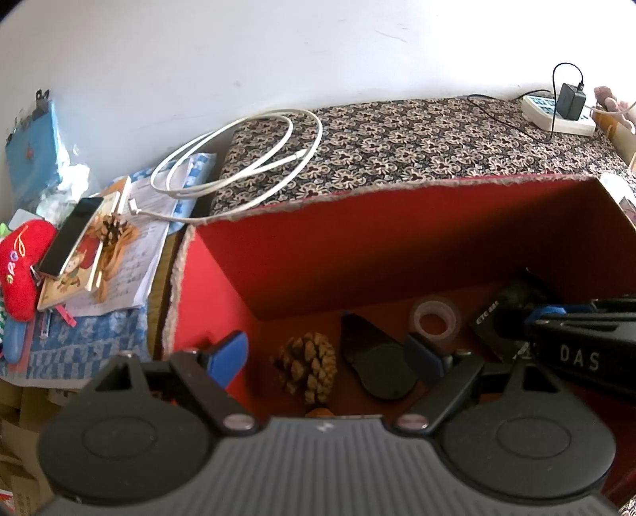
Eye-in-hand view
Prompt: Find the real distance, not the image one, between pixel (106, 91) and pixel (91, 237). (Unit: m) Roughly is fine.
Response: Roughly 0.30 metres

Prompt: Camera distance of the plain white wall @ (278, 52), in m? Roughly is fine.
Response: Roughly 0.41 metres

Prompt: What is the Euclidean distance between the blue-and-white checked cloth @ (80, 337) and pixel (177, 131), in m? Roughly is fine.
Response: Roughly 0.42 metres

Prompt: Can you tell me whether the pinecone @ (308, 367) or the blue-and-white checked cloth @ (80, 337) is closer to the camera?
Response: The pinecone

Prompt: Estimate the distance that separates pixel (346, 368) and the plain white wall @ (278, 52). (Unit: m) Roughly is fine.
Response: Roughly 0.49 metres

Prompt: Estimate the extra distance from the camera to pixel (172, 333) compared with pixel (495, 463). (Unit: m) Roughly is fine.
Response: Roughly 0.07 metres

Prompt: Report the depth value at pixel (401, 41). (Unit: m) Roughly is fine.
Response: Roughly 0.40 metres

Prompt: Which one is more in the foreground, pixel (106, 91) or pixel (346, 368)?
Response: Pixel (346, 368)

